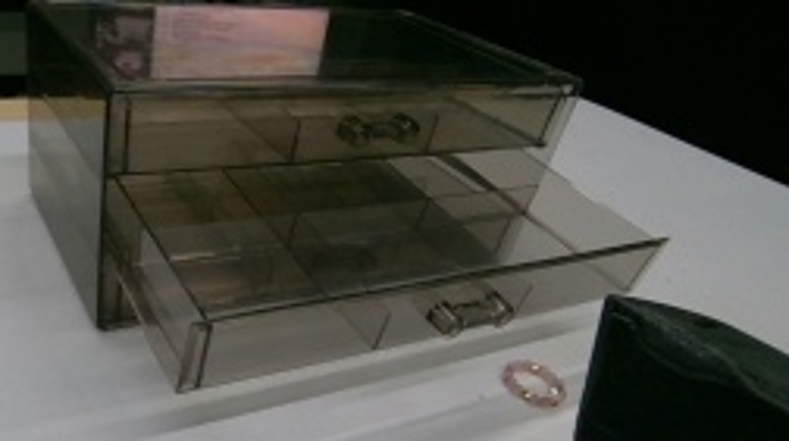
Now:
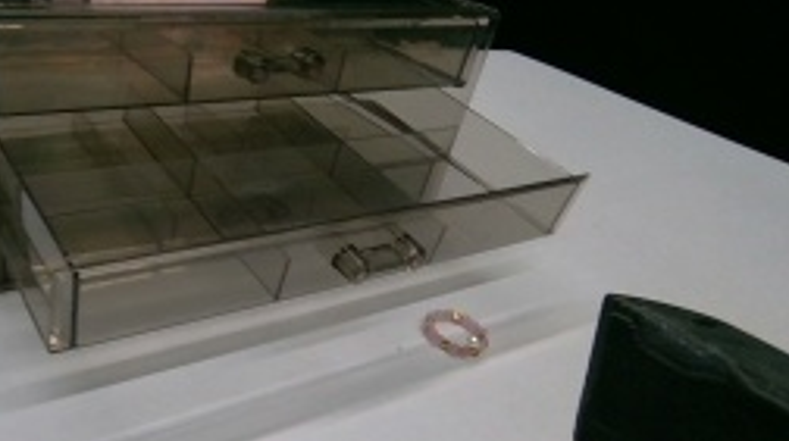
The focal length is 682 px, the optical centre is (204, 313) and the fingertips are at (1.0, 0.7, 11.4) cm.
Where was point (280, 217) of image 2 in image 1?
[367, 266]
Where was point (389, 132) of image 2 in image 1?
[473, 190]
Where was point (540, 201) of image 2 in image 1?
[621, 263]
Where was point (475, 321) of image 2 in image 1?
[553, 372]
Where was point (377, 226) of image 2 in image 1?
[469, 285]
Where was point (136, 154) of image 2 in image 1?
[243, 209]
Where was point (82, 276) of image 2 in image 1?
[214, 326]
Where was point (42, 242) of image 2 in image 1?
[171, 292]
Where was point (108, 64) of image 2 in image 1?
[225, 129]
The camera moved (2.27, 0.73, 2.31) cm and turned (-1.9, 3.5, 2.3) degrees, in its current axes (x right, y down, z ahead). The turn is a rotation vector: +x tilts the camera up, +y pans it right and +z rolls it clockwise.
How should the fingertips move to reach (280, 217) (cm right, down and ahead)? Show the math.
Same point in image 1: (367, 266)
Lens distortion: small
Corrected for the turn = (367, 266) rotated by (1.9, -3.5, -2.3) degrees = (322, 238)
Disparity in x = 322 - 280 = 42 px
Pixels from centre = 322 - 204 = 118 px
Depth = (focal length · move right - pixels from centre · move ahead) / disparity = (682 · 2.27 - 118 · 2.31) / 42 = (1548.14 - 272.58) / 42 = 1275.56 / 42 = 30.4 cm
Right of the camera = (x - centre x) · depth / focal length = (280 - 204) · 30.4 / 682 = 3.4 cm
Down from the camera = (y - centre y) · depth / focal length = (217 - 313) · 30.4 / 682 = -4.3 cm
From the fingertips = (right, down, depth) - fingertips = (3.4, -4.3, 30.4) - (1.0, 0.7, 11.4) = (2.4, -5.0, 19.0) cm
Is that point where the fingertips would close? no
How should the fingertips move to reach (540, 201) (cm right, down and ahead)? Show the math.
Same point in image 1: (621, 263)
Lens distortion: small
Corrected for the turn = (621, 263) rotated by (1.9, -3.5, -2.3) degrees = (564, 227)
Disparity in y = 227 - 201 = 26 px
Pixels from centre = 227 - 313 = -86 px
Depth = (focal length · move down - pixels from centre · move ahead) / disparity = (682 · 0.73 - (-86) · 2.31) / 26 = (497.86 - (-198.66)) / 26 = 696.52 / 26 = 26.8 cm
Right of the camera = (x - centre x) · depth / focal length = (540 - 204) · 26.8 / 682 = 13.2 cm
Down from the camera = (y - centre y) · depth / focal length = (201 - 313) · 26.8 / 682 = -4.4 cm
From the fingertips = (right, down, depth) - fingertips = (13.2, -4.4, 26.8) - (1.0, 0.7, 11.4) = (12.2, -5.1, 15.4) cm
Is that point where the fingertips would close? no
